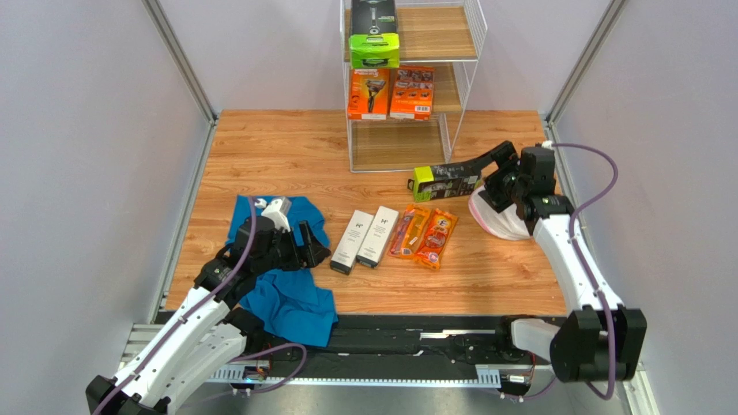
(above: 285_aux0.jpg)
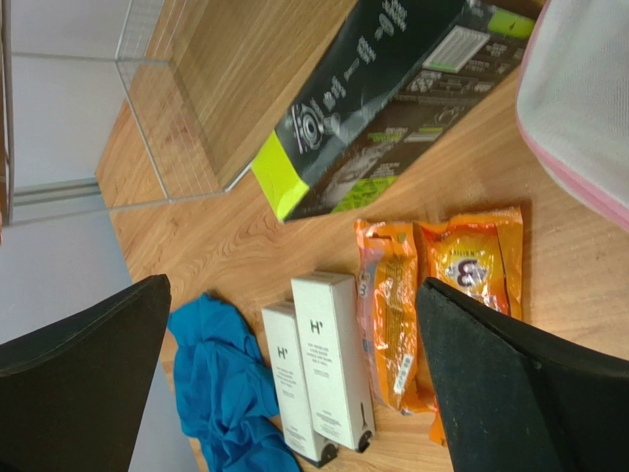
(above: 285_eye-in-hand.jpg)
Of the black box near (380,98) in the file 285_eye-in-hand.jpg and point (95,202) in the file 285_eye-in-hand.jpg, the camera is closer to the black box near (380,98) in the file 285_eye-in-hand.jpg.
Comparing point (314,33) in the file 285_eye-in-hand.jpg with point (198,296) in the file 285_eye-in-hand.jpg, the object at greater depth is point (198,296) in the file 285_eye-in-hand.jpg.
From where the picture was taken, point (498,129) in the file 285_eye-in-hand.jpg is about 280 millimetres away.
